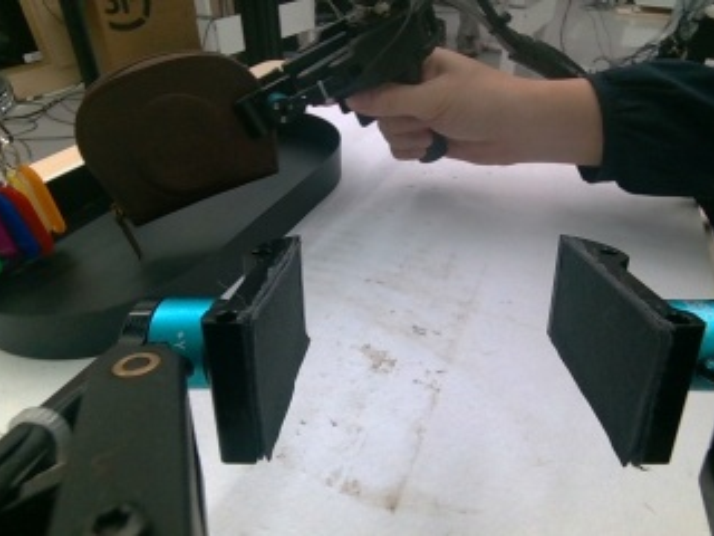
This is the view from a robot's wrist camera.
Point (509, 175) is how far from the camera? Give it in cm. 42.0 cm
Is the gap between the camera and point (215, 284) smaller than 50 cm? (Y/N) Y
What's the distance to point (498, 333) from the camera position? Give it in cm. 26.7 cm
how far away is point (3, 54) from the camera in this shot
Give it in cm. 233.5 cm
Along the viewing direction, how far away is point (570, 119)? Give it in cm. 32.4 cm
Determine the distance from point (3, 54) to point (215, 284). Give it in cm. 276.0 cm
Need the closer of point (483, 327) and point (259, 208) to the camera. point (483, 327)
